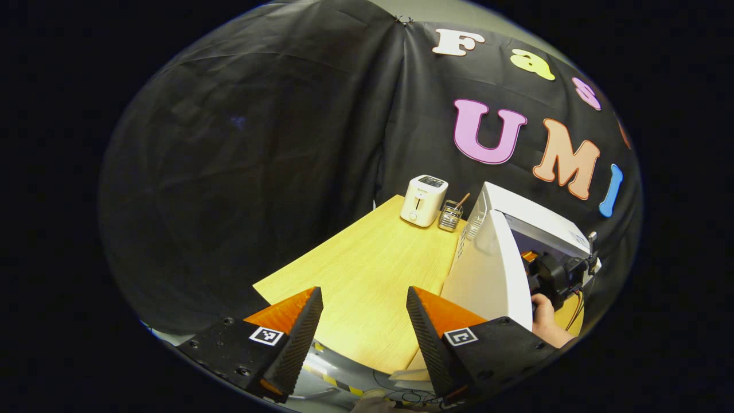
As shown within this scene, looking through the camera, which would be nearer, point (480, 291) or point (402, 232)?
point (480, 291)

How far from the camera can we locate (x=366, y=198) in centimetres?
101.6

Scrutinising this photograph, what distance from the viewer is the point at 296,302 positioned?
0.109 meters

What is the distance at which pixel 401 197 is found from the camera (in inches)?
37.54

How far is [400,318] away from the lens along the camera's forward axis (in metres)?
0.320

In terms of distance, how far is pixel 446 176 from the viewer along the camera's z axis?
2.689ft

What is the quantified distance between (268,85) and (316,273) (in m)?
0.594

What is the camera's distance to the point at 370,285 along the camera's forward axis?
39.6cm

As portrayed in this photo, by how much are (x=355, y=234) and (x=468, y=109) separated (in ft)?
2.605

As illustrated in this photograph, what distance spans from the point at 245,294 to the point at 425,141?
114.6 cm

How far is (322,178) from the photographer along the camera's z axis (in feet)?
2.190

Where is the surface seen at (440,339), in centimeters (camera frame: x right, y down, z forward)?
(3.7, 7.5, 6.5)

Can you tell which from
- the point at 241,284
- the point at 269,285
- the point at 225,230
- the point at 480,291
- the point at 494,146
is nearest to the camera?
the point at 480,291

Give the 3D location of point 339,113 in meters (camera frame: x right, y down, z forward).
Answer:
(-0.103, -0.409, 0.595)

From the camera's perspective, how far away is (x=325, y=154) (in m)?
0.636

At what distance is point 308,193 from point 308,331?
0.606 m

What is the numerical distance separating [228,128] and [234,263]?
1.612 feet

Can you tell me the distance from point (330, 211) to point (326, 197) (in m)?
0.115

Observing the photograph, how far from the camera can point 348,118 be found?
2.116 feet

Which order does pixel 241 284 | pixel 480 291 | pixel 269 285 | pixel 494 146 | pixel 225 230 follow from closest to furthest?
pixel 480 291 → pixel 269 285 → pixel 225 230 → pixel 241 284 → pixel 494 146

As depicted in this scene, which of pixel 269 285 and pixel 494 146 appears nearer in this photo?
pixel 269 285

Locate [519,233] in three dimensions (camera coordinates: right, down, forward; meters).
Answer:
(0.315, 0.054, 0.279)
